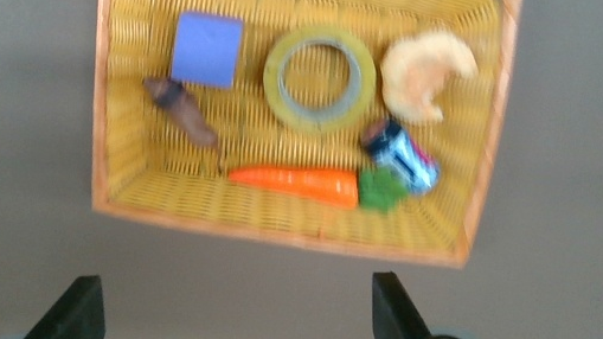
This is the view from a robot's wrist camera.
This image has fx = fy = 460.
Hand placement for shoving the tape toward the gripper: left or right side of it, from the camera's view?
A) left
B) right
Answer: B) right
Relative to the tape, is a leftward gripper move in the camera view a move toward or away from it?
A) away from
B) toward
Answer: A) away from
